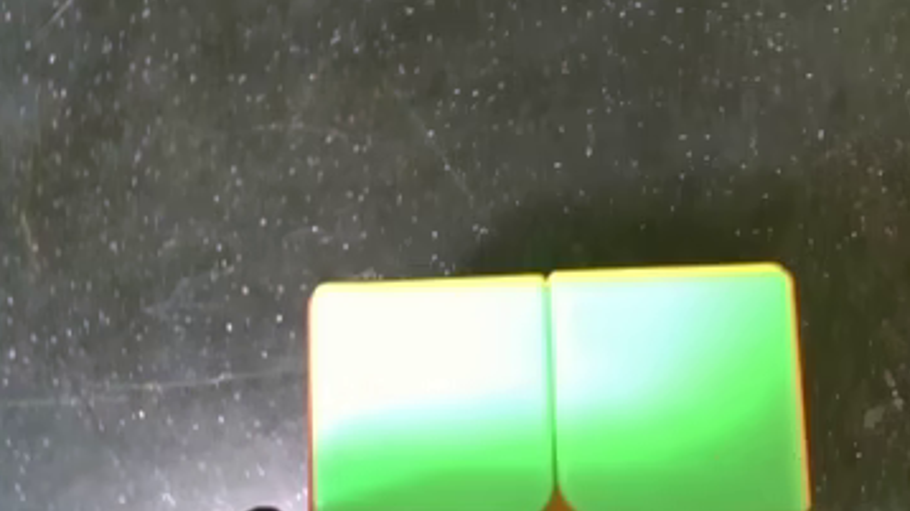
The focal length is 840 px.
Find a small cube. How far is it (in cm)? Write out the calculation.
Location: (430, 364)
Edges: (311, 408), (547, 402)
Size in pixels = √((547 − 311)² + (408 − 402)²) = 236 px
Physical size ≈ 2.4 cm
Depth = focal length × physical size ÷ size in pixels = 840 × 2.4 ÷ 236 = 8.5 cm
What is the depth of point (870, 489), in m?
0.127
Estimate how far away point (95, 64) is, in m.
0.140
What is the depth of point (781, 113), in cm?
13.5
